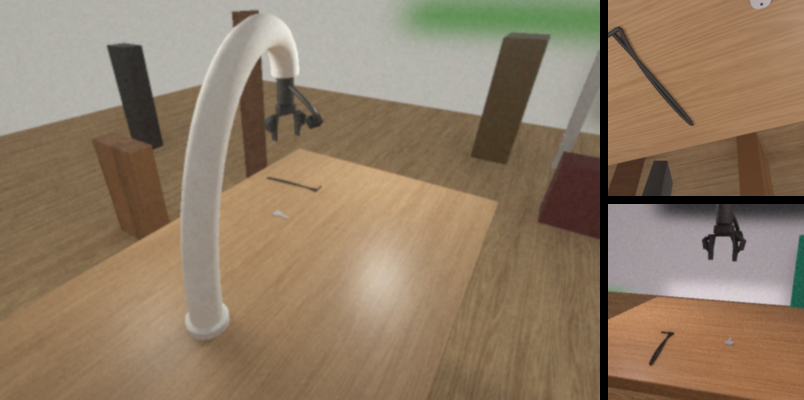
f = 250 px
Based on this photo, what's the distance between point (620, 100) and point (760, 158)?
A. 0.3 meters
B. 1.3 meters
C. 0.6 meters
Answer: B.
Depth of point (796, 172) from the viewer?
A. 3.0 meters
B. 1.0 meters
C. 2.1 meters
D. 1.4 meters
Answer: C.
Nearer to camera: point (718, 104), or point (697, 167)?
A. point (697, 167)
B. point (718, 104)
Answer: B.
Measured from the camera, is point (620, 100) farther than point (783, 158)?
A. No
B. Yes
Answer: A.
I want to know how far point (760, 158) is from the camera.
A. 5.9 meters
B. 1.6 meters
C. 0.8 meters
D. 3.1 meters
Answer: B.
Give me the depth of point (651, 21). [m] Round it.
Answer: 0.3 meters
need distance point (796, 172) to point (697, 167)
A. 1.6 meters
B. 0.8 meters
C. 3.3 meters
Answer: B.
